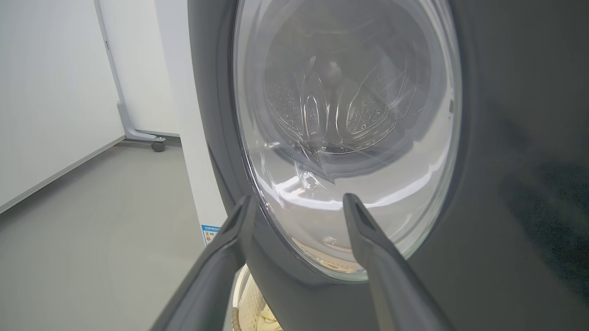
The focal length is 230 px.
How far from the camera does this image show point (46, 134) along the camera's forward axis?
2.463ft

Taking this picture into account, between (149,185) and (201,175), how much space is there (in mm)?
583

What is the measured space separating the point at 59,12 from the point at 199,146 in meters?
0.89

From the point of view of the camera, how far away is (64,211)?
0.73 metres

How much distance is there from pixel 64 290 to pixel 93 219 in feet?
0.89

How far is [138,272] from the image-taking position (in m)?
0.57

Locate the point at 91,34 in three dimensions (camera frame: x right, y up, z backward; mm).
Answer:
(-831, 588, -874)

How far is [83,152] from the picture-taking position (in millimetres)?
914

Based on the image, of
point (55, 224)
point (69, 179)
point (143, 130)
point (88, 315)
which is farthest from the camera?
point (143, 130)

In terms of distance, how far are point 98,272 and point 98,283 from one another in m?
0.04

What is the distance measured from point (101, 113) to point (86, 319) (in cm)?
89.4

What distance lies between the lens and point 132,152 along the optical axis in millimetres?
1140

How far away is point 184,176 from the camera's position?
3.192 ft

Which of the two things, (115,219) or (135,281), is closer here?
(135,281)

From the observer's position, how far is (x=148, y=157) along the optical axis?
1100mm

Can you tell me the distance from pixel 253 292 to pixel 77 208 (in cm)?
74.3

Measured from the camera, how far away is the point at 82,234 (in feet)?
2.16

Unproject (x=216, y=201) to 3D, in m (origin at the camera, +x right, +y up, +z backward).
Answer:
(-0.174, -0.053, -0.502)

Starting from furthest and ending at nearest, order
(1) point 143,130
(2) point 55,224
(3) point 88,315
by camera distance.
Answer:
(1) point 143,130
(2) point 55,224
(3) point 88,315

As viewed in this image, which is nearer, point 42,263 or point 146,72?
point 42,263

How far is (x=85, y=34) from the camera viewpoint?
849 millimetres

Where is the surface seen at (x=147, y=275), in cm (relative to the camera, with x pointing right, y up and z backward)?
(-37.3, -25.1, -56.6)

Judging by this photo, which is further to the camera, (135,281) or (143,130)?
(143,130)
